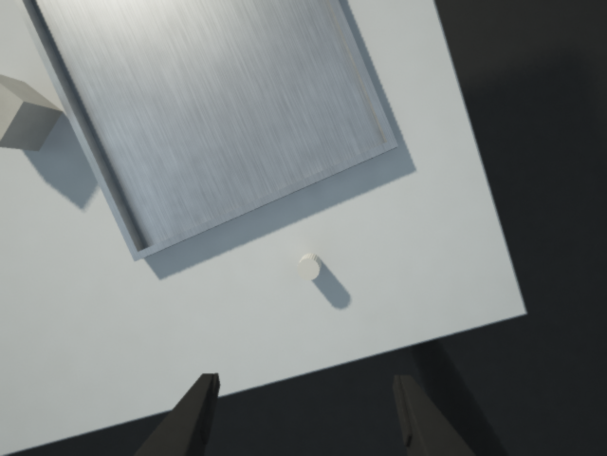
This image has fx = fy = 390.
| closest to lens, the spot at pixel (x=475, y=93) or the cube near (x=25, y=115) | The cube near (x=25, y=115). |
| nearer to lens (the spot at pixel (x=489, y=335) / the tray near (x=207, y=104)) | The tray near (x=207, y=104). |
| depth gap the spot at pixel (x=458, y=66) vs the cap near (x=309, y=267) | 730 mm. |
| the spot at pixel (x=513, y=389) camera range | 1139 mm. |
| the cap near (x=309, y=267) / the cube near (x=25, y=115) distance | 269 mm. |
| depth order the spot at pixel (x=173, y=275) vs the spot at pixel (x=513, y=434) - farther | The spot at pixel (x=513, y=434). |
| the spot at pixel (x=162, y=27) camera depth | 342 mm. |
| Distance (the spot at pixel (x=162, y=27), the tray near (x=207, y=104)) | 76 mm. |
